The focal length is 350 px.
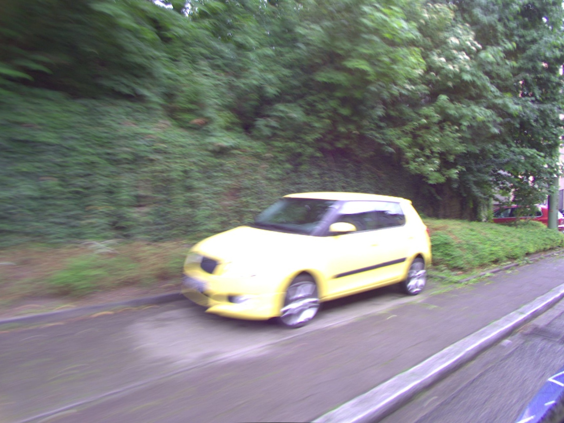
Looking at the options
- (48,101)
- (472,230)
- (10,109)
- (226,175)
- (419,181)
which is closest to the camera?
(10,109)

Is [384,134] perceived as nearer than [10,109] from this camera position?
No

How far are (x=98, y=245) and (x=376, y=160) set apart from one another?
24.0 feet

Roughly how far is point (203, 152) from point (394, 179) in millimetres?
6100

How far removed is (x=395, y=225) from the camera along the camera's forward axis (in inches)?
197

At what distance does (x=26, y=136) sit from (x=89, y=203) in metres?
1.19

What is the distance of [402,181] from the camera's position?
34.1 feet

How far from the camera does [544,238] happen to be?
403 inches

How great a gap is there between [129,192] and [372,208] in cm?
377

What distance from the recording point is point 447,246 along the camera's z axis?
24.2 ft

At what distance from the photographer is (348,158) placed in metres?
9.33

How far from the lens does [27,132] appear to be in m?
4.69

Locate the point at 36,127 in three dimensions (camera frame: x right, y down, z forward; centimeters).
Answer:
(-339, -111, 479)

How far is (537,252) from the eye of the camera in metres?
9.85

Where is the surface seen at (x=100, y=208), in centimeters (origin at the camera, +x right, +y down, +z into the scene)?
(-279, -4, 538)

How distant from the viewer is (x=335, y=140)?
8.60 m

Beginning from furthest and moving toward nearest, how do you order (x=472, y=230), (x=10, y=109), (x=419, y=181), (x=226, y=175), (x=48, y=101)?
(x=419, y=181), (x=472, y=230), (x=226, y=175), (x=48, y=101), (x=10, y=109)

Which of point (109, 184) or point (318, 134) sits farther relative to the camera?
point (318, 134)

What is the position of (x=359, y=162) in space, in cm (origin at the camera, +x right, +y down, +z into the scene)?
(204, -125, 924)

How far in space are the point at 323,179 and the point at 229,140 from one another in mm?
2803

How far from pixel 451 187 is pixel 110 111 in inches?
400

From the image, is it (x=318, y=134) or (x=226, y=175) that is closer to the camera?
(x=226, y=175)

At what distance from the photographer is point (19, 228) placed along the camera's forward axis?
484cm
